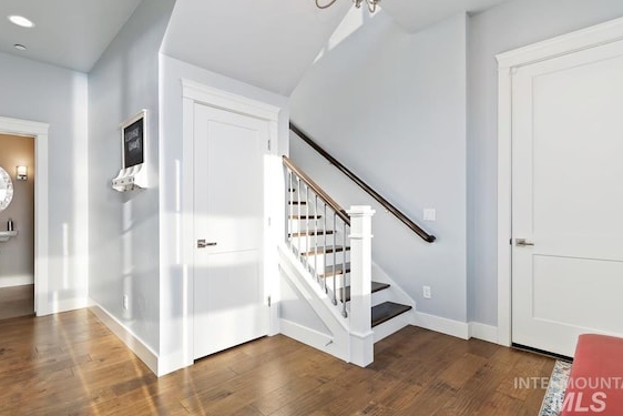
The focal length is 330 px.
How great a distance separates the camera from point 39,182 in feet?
11.9

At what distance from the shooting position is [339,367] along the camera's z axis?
2478 millimetres

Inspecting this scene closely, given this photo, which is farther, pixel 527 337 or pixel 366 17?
pixel 366 17

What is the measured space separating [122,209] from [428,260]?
117 inches

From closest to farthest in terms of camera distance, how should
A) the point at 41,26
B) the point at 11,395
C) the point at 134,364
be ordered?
the point at 11,395 < the point at 134,364 < the point at 41,26

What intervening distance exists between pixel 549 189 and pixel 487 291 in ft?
3.34

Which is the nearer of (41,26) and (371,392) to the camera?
(371,392)

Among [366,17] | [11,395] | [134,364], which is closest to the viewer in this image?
[11,395]

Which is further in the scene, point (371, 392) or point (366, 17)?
point (366, 17)

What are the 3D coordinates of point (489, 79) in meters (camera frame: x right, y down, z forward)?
(1.60, -1.16, 3.07)

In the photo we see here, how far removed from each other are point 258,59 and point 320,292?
2.02 m

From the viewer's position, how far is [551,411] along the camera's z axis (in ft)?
6.56

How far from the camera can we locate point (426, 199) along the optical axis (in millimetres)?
3368

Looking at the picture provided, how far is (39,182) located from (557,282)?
5.20 meters

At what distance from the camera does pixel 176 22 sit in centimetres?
223

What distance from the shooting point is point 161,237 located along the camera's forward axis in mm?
2352

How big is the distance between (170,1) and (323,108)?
242 cm

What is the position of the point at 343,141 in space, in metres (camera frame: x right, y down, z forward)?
(0.38, -0.82, 4.11)

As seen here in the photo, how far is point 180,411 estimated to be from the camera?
6.34 ft

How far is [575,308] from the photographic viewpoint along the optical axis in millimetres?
2674

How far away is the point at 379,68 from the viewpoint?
3754 millimetres

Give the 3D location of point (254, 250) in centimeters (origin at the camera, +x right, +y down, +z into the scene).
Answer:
(-53, 38, 300)

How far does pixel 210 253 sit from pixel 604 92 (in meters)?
3.21
